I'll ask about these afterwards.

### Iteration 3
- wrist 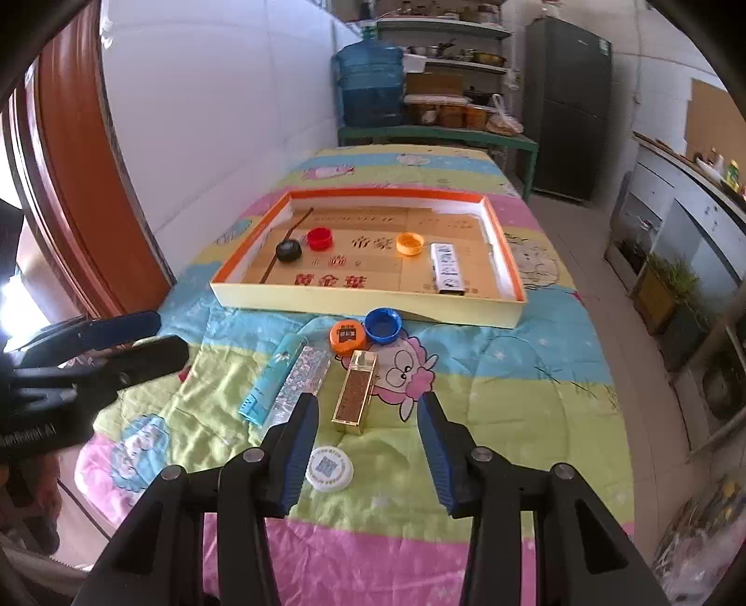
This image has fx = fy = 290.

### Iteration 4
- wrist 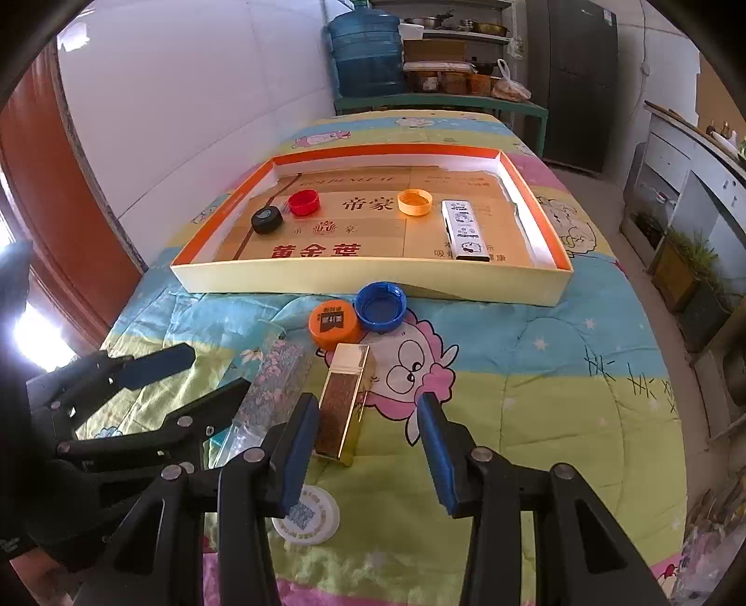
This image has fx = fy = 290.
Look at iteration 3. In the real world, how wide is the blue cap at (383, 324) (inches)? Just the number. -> 1.3
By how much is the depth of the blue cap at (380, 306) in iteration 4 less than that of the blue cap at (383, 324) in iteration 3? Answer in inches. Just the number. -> 2.7
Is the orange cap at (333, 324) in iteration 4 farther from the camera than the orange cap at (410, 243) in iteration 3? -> No.
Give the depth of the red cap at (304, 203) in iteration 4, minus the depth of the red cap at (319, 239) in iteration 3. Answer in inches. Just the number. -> -2.9
